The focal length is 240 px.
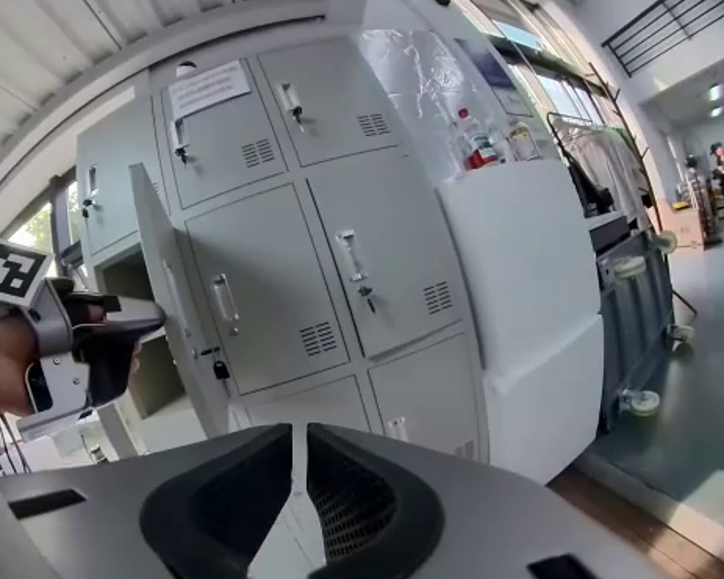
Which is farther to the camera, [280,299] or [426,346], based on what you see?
[426,346]

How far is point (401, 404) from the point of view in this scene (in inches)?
21.05

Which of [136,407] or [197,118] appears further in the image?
[197,118]

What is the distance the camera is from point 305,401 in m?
0.481

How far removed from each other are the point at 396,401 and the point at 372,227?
403 millimetres

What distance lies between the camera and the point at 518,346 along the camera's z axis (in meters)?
0.580

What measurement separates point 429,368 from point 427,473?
1.744 ft

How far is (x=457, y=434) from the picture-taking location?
0.573 m

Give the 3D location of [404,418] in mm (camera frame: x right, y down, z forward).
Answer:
(112, 309, 536)

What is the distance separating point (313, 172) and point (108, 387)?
1.752 ft

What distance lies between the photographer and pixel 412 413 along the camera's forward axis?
54.1 centimetres

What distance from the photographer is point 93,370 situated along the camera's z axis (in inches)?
4.75

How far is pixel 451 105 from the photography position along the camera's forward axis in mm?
682

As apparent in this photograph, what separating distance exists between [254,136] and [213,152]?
0.105m

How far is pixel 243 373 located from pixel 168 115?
0.707m

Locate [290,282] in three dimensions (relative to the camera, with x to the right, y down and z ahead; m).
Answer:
(-0.151, -0.016, 0.483)

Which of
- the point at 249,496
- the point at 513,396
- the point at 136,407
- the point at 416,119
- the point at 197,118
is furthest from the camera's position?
the point at 416,119

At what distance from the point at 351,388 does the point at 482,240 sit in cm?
46.8

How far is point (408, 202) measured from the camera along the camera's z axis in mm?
555

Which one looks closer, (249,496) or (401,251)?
(249,496)

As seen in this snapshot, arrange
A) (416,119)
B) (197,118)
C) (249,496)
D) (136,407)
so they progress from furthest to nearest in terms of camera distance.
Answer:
(416,119) → (197,118) → (136,407) → (249,496)

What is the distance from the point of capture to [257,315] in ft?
1.520

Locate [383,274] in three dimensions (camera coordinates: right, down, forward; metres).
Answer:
(0.049, -0.033, 0.531)
